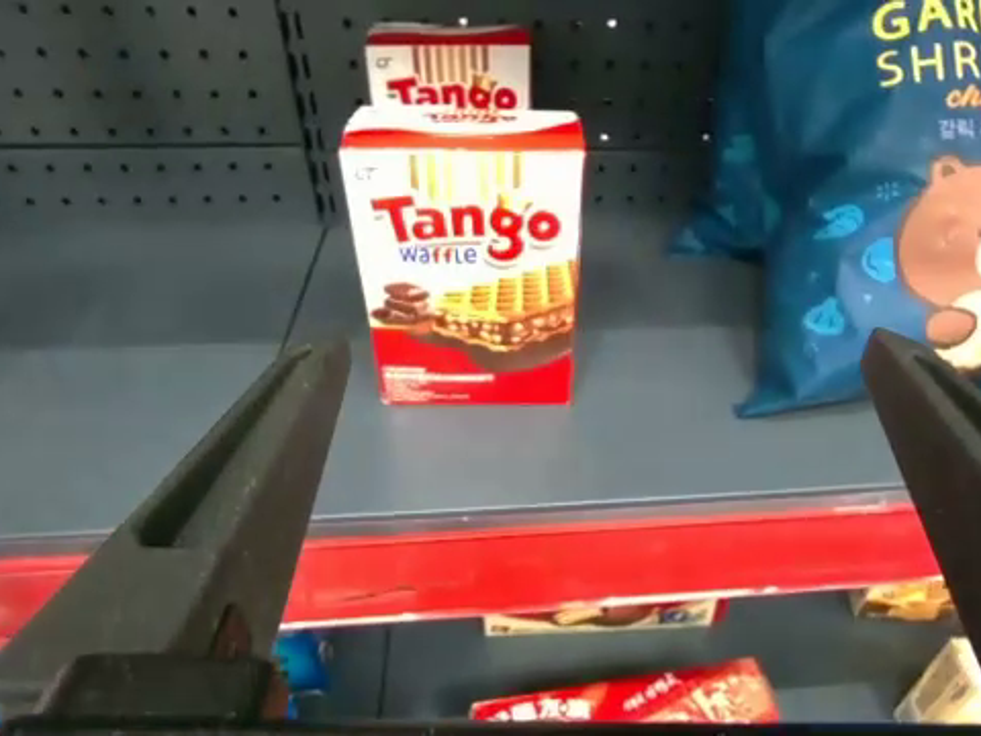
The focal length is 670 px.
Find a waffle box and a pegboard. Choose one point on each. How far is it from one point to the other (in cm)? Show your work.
Waffle box: pixel (436, 64), depth ≈ 39.2 cm
Pegboard: pixel (41, 72), depth ≈ 42.2 cm
Gap across the image ≈ 25.8 cm
Depth gap = 42.2 − 39.2 = 3.0 cm
Distance = √(gap across the image² + depth gap²) = √(25.8² + 3.0²) = 26.0 cm
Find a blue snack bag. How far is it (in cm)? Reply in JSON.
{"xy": [926, 246], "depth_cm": 28.1}
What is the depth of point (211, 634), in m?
0.072
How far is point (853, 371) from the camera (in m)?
0.300
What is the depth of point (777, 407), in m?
0.318
